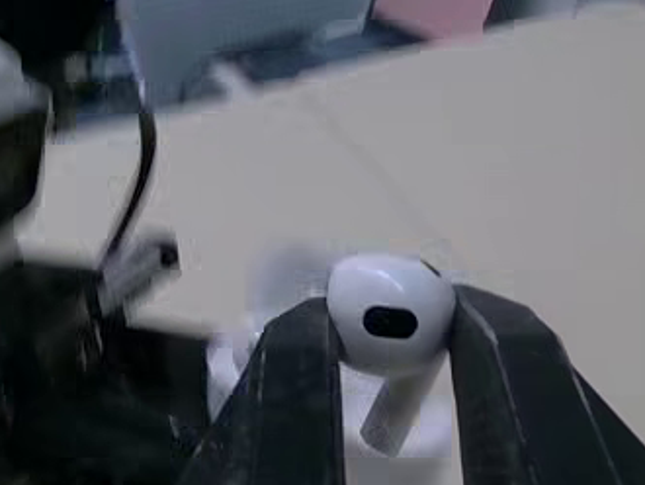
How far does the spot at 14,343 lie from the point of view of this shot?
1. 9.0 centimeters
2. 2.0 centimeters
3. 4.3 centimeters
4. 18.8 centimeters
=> 4. 18.8 centimeters
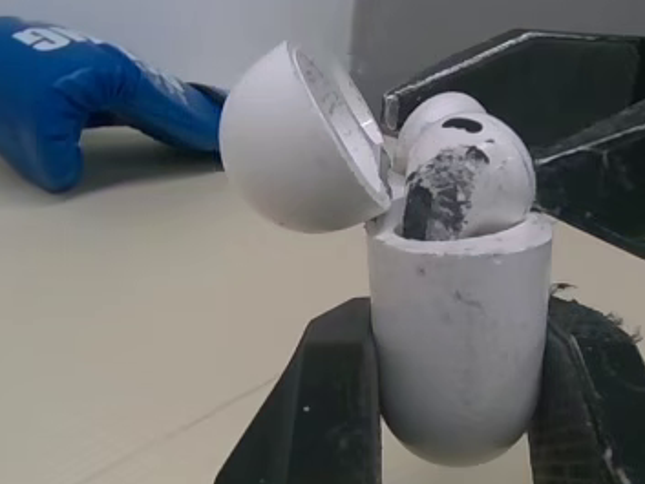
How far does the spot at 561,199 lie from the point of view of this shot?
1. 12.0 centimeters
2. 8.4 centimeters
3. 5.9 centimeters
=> 2. 8.4 centimeters
